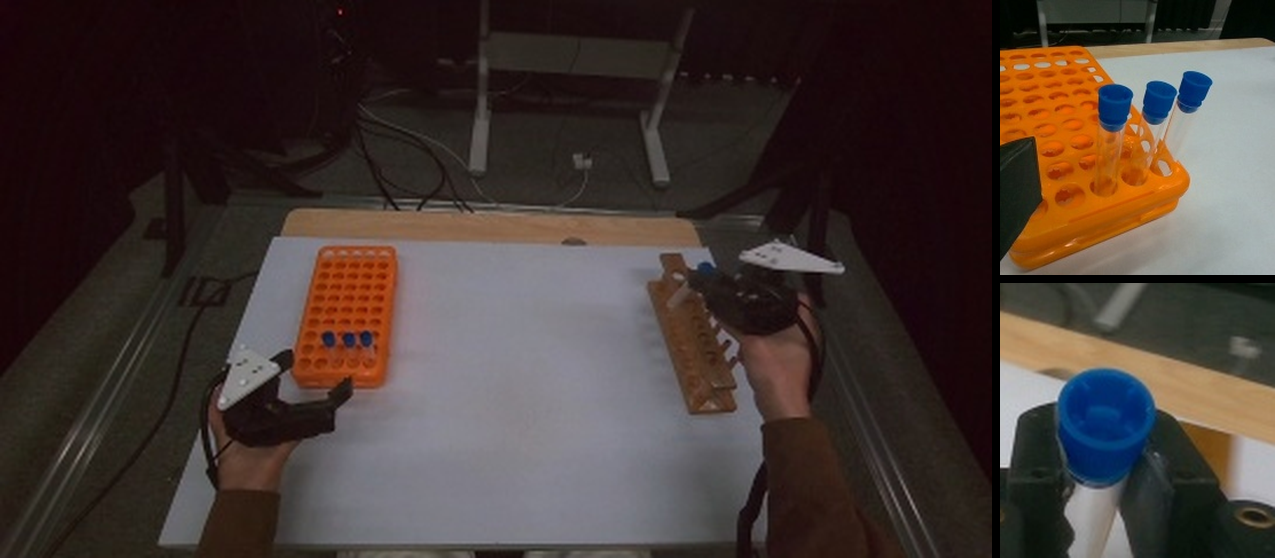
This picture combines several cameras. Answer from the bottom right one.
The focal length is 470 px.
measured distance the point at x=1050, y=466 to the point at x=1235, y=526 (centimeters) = 3.0
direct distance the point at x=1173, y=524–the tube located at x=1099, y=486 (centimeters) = 1.8
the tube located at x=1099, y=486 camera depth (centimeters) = 8.8
